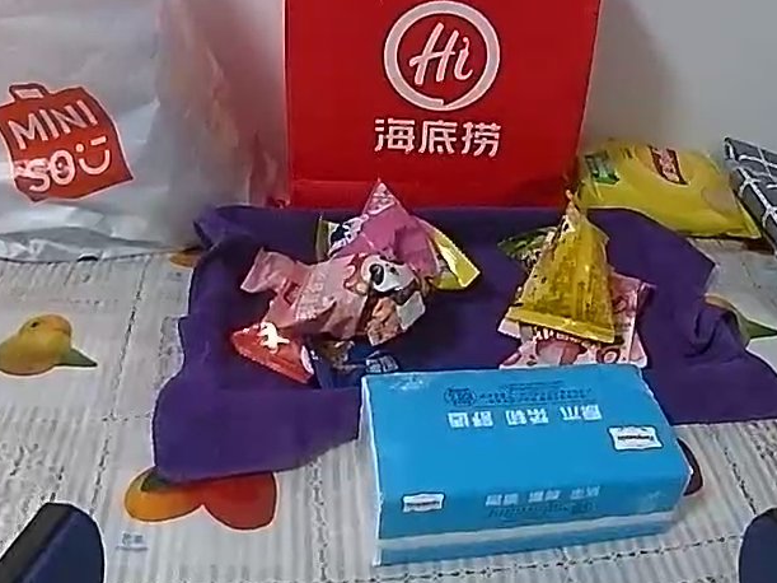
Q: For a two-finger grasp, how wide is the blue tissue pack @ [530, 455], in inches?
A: About 3.6 inches, judging by the image.
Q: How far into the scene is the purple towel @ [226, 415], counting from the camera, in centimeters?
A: It's roughly 40.9 centimeters from the lens.
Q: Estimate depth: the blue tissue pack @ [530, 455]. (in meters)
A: That's 0.365 meters.
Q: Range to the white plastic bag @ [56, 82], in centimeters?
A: Its depth is about 47.3 centimeters.
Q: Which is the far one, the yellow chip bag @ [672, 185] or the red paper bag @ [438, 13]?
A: The yellow chip bag lies farther out.
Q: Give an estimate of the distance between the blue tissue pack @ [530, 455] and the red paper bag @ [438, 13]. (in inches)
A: Just about 12.9 inches.
